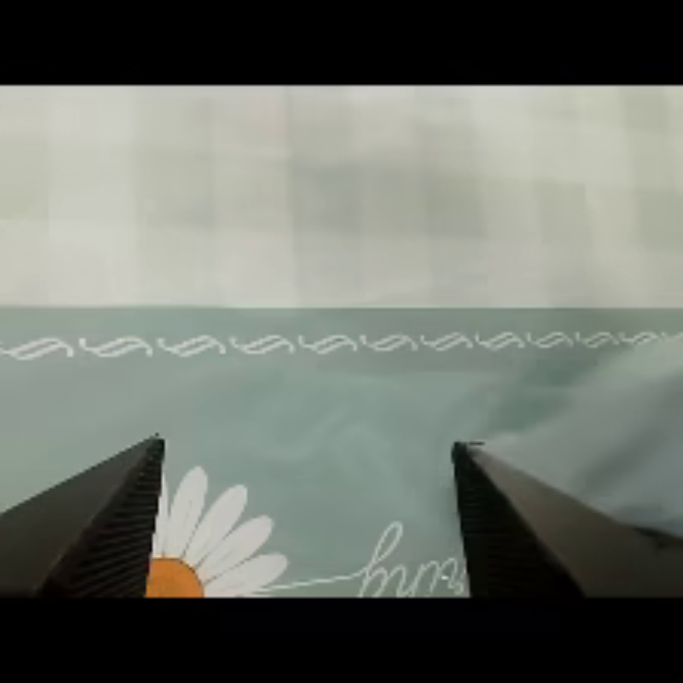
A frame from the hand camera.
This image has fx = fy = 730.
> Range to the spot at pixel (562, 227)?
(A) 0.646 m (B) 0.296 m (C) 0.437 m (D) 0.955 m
C
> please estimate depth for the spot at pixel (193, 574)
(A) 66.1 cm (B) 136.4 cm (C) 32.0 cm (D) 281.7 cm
C
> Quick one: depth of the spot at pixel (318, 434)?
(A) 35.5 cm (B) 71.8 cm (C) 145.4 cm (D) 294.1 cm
A
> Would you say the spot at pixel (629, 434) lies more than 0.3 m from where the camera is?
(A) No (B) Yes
B
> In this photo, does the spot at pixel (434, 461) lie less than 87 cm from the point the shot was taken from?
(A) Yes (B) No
A
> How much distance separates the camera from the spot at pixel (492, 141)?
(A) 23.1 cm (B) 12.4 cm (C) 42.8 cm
C
